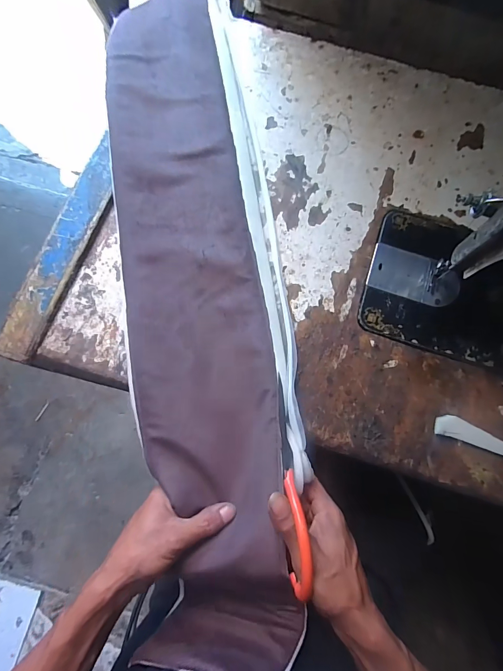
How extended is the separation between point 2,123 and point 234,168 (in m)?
1.558

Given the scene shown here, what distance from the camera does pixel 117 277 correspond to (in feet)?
1.404

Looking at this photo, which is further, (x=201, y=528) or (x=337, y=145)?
(x=337, y=145)

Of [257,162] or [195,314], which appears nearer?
[195,314]

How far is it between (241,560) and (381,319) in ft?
1.009

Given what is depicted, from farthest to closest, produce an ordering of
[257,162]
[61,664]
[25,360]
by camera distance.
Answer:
[257,162] → [25,360] → [61,664]

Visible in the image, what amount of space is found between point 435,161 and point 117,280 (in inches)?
18.23

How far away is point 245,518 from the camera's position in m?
0.336

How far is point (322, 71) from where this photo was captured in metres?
0.503

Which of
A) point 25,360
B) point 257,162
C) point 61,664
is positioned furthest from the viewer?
point 257,162

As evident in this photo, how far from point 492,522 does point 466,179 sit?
42.26 inches

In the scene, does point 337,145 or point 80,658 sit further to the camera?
point 337,145

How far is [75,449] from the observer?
1060 mm

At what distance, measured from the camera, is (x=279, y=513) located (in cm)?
28.8

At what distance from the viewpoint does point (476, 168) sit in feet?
1.515

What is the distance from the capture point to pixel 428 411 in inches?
15.09

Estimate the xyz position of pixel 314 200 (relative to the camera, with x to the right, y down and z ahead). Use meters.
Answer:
(0.087, -0.183, 0.455)

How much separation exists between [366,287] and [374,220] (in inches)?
3.87

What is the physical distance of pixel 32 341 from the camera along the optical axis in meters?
0.397

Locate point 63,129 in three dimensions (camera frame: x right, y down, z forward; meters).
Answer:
(-0.784, -0.864, 1.464)

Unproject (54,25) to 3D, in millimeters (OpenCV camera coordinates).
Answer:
(-940, -1488, 1693)

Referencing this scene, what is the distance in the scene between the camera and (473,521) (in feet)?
3.328

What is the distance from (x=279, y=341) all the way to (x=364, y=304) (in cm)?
12.3
